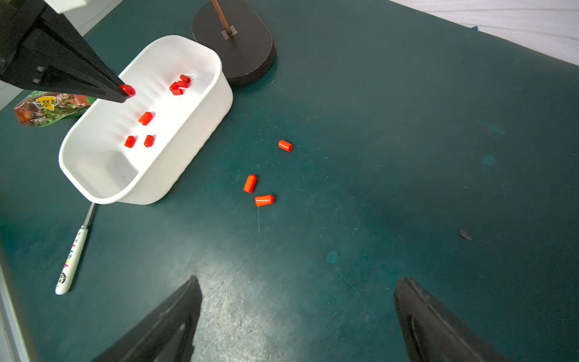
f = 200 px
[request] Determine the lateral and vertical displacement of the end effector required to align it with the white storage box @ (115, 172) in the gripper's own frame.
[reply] left by 293 mm; down by 54 mm
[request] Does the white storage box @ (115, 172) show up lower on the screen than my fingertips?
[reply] no
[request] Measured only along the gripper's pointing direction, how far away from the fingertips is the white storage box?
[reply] 234 mm
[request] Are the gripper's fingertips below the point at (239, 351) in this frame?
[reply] no
